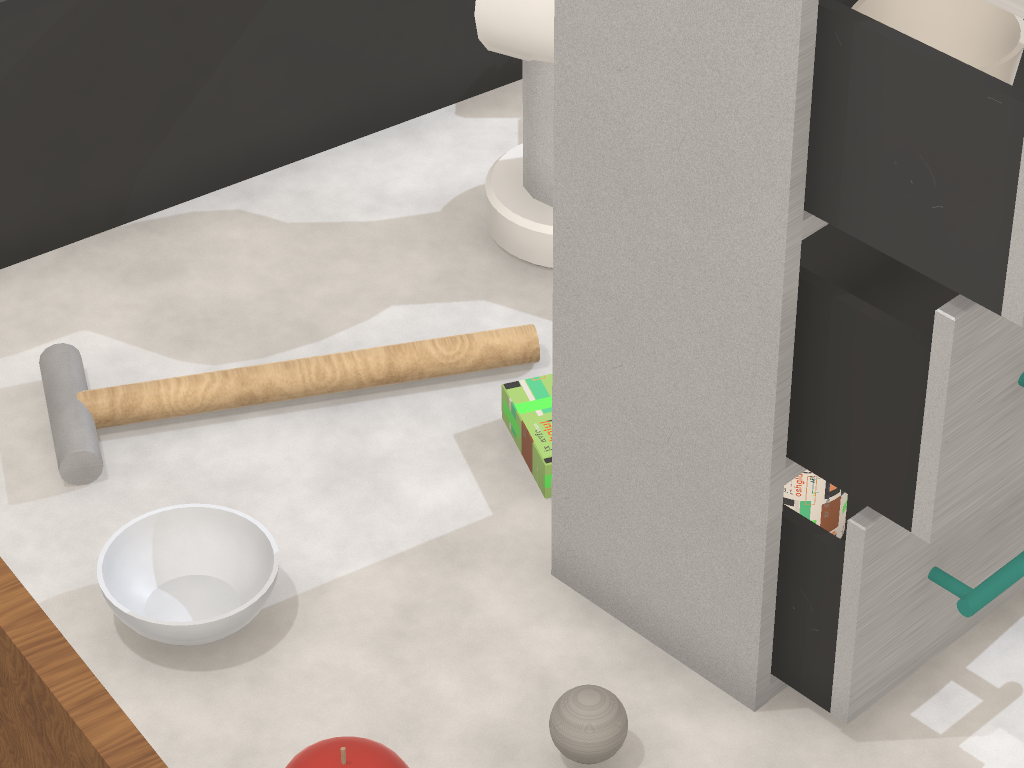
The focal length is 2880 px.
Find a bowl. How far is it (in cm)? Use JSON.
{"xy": [188, 572], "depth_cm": 168.6}
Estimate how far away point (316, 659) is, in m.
1.64
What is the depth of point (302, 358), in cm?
181.4
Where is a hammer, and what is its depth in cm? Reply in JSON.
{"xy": [253, 385], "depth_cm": 179.8}
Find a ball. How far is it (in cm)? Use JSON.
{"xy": [588, 724], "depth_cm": 154.2}
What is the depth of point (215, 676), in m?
1.62
